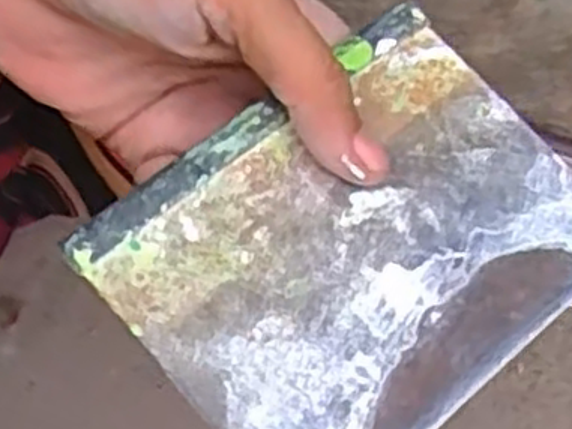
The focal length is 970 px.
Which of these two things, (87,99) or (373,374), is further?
(87,99)

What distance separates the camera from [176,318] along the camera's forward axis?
8.88 inches

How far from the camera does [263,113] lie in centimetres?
24.9

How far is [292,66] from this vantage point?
0.233 m

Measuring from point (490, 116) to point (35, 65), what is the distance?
0.396 feet

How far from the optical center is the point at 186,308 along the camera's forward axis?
227 millimetres

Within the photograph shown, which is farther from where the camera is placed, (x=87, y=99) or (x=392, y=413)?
(x=87, y=99)

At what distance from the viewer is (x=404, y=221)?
24.6 centimetres

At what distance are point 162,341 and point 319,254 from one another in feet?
0.145

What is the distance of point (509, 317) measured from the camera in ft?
0.791

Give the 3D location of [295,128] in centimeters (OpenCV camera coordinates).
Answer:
(0.2, -2.2, 24.6)

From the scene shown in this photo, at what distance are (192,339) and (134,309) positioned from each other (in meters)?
0.015

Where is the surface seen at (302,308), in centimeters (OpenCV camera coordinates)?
(0.4, 2.2, 23.2)

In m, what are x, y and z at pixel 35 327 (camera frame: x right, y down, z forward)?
(-0.160, 0.072, 0.611)

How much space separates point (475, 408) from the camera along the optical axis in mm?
577

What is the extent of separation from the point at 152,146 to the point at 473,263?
0.301 feet

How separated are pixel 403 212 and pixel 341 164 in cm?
2.1

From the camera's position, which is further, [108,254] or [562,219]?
[562,219]

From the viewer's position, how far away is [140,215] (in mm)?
233

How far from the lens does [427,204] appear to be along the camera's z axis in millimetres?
249

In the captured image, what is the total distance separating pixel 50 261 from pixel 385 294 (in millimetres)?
425
